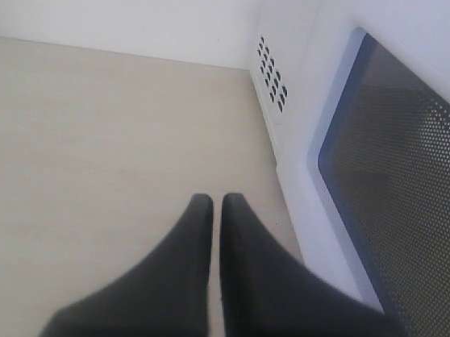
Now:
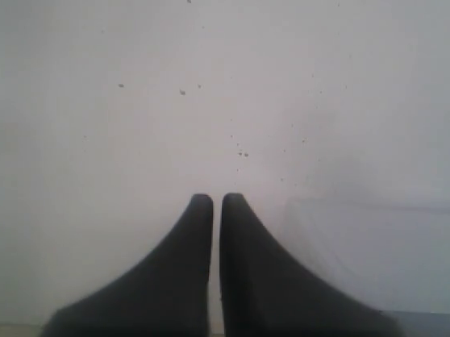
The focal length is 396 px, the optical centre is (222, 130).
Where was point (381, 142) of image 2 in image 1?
out of view
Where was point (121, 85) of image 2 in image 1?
out of view
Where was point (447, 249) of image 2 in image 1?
out of view
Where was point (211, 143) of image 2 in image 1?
out of view
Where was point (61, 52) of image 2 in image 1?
out of view
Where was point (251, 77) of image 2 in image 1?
out of view
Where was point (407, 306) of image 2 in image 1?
out of view
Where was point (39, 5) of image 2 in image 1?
out of view
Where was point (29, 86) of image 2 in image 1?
out of view
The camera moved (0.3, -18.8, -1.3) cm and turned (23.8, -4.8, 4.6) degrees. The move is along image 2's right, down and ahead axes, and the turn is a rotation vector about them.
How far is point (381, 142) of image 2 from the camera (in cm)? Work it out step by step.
In image 1: out of view, so can't triangulate
Depth by eye ≈ 58.4 cm
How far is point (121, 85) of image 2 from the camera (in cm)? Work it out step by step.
In image 1: out of view, so can't triangulate
Depth by eye ≈ 55.3 cm
